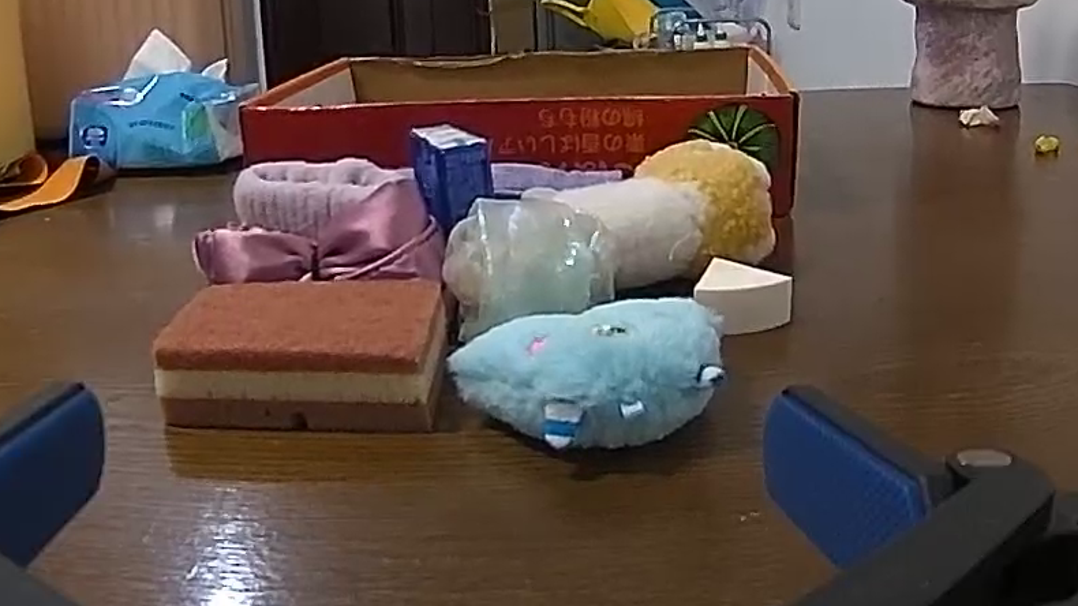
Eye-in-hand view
What is the true length of the light blue plush at pixel (621, 373), not its size in pixels?
A: 8.5 centimetres
B: 4.3 centimetres
A
From the camera, how far is the light blue plush at pixel (621, 373)?
A: 43.9 centimetres
B: 30.4 centimetres
B
What's the camera's distance to the red cardboard box at pixel (560, 108)?
A: 57.1 centimetres
B: 92.2 centimetres
C: 35.3 centimetres
A
How far is the red cardboard box at pixel (560, 108) away from the yellow plush at pixel (726, 176)?
A: 4.2 centimetres
B: 7.6 centimetres
C: 25.6 centimetres
D: 14.0 centimetres
D
